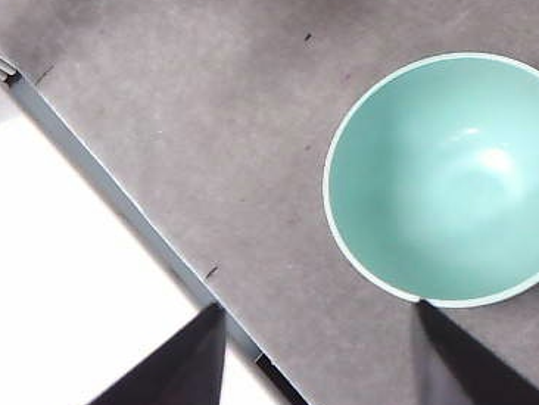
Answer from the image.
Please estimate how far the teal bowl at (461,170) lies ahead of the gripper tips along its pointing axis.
about 22 cm
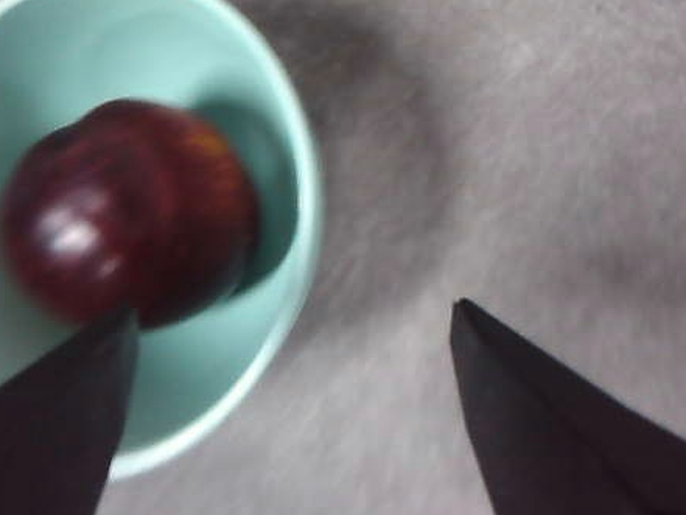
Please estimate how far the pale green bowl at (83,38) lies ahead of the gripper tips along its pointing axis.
about 9 cm
